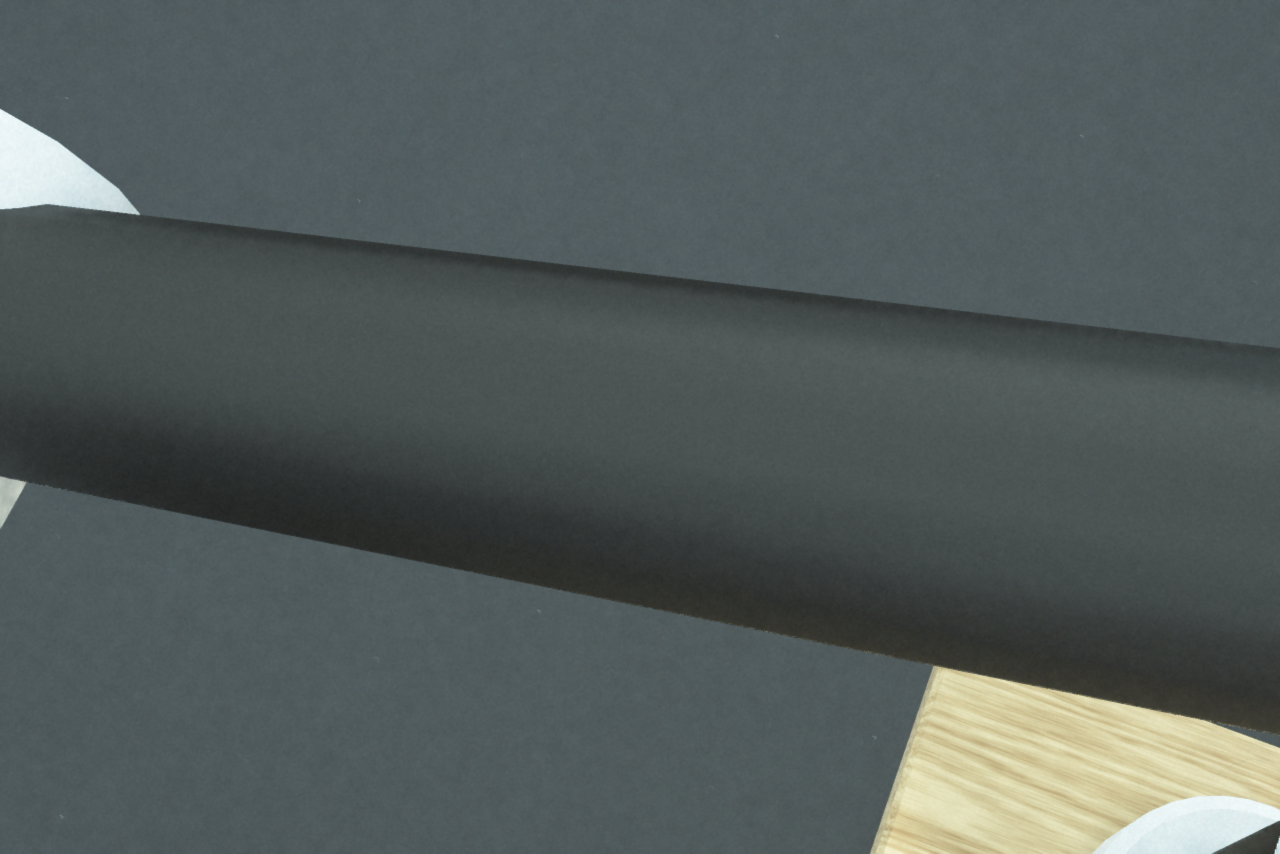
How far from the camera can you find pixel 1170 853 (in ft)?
1.596

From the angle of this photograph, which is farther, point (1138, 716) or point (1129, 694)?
point (1138, 716)

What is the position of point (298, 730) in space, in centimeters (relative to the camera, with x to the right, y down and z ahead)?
(-20.6, 18.3, 115.5)

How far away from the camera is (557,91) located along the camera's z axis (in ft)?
4.279

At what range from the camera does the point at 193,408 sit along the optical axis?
26.5 centimetres

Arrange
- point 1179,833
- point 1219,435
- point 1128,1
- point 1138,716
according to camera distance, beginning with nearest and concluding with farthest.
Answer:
point 1219,435, point 1179,833, point 1138,716, point 1128,1

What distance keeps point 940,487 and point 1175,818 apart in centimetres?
30.5

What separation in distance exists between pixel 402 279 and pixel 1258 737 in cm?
99.8

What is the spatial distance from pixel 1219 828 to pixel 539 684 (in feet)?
2.325

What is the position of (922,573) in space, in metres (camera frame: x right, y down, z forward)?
(0.033, 0.017, 0.221)

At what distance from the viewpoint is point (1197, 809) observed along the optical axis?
49.1cm

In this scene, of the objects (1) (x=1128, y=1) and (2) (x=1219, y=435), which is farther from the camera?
(1) (x=1128, y=1)

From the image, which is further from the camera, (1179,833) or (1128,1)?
(1128,1)

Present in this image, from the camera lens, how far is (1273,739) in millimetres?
1150

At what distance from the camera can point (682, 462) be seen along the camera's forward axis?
0.763ft

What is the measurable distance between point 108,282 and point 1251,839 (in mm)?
275

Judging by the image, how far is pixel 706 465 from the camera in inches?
9.10

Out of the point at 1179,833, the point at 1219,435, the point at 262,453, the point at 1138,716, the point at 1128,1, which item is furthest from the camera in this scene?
the point at 1128,1

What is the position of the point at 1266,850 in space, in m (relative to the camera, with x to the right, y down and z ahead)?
(0.129, 0.087, 0.395)

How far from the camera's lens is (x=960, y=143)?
1289mm

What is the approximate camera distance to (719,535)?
0.761 ft

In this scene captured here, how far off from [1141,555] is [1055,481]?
0.012 m

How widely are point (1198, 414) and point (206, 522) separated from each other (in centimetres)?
104.7
